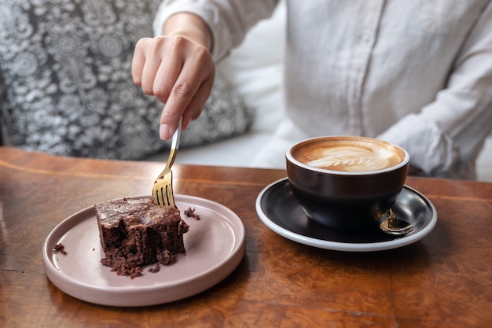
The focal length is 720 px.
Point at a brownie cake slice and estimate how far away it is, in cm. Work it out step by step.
Location: (138, 234)
Endpoints: (99, 232), (182, 237)
Apparent size = sqrt((182 - 99)**2 + (237 - 232)**2) = 83 px
Real size ~ 7.0 cm
Distance = focal length * real size / apparent size = 720 * 7.0 / 83 = 60.7 cm
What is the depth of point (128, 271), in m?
0.585
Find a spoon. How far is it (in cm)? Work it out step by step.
Location: (395, 225)
Endpoints: (381, 222), (412, 230)
Apparent size = sqrt((412 - 381)**2 + (230 - 222)**2) = 32 px
Real size ~ 2.9 cm
Distance = focal length * real size / apparent size = 720 * 2.9 / 32 = 65.2 cm
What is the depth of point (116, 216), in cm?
61.8
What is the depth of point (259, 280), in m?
0.594
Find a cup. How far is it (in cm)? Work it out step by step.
Location: (346, 178)
Endpoints: (288, 177), (405, 180)
Apparent size = sqrt((405 - 288)**2 + (180 - 177)**2) = 117 px
Real size ~ 10.3 cm
Distance = focal length * real size / apparent size = 720 * 10.3 / 117 = 63.4 cm
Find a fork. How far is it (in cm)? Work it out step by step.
Location: (167, 175)
Endpoints: (160, 204), (181, 117)
Apparent size = sqrt((181 - 160)**2 + (204 - 117)**2) = 89 px
Real size ~ 8.4 cm
Distance = focal length * real size / apparent size = 720 * 8.4 / 89 = 68.0 cm
